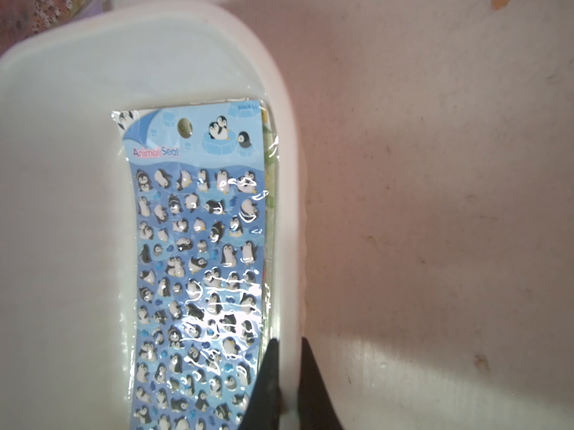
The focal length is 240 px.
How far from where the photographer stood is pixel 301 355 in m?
0.082

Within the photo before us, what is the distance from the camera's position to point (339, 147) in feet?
0.404

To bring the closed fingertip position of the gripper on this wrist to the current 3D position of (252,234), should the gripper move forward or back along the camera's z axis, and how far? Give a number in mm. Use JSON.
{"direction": "forward", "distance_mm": 36}

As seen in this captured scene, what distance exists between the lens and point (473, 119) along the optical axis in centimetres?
10.2

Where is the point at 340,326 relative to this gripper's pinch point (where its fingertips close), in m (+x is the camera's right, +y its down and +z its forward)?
(0.028, 0.005, 0.032)

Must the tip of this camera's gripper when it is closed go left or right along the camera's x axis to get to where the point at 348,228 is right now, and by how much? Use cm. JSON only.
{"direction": "right", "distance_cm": 3.1}

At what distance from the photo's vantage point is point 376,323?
4.73 inches

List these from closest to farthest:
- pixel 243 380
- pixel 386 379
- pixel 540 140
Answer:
pixel 540 140 → pixel 386 379 → pixel 243 380

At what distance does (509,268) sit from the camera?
9.8 cm

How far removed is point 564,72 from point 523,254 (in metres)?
0.065

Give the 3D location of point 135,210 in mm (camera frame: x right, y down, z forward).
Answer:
(-98, -3, 156)

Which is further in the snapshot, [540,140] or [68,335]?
[68,335]

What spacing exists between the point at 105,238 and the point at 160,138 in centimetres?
7.4

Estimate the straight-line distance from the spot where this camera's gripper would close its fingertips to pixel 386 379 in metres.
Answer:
0.060

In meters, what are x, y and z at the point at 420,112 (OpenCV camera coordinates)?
(0.061, -0.043, 0.109)

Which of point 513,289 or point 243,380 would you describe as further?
point 243,380

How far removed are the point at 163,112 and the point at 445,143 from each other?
0.144 meters

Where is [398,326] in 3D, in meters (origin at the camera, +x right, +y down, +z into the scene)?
(0.054, 0.050, 0.116)

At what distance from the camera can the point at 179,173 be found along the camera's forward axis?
140mm

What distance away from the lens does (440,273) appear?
0.355ft

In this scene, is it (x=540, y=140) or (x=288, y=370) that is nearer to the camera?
(x=288, y=370)

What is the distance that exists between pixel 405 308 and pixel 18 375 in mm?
209

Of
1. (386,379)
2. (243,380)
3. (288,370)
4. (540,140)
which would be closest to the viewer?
(288,370)

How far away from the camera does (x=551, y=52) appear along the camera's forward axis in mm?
91

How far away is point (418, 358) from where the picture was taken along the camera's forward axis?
11.3 centimetres

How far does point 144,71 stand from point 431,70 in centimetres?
13.1

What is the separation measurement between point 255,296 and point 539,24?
16.5 cm
